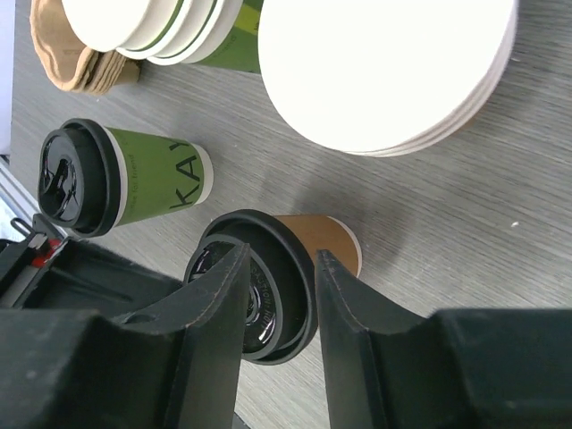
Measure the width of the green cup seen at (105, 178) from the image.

7.5 centimetres

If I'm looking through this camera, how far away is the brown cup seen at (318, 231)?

21.4 centimetres

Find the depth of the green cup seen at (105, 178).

24.2 centimetres

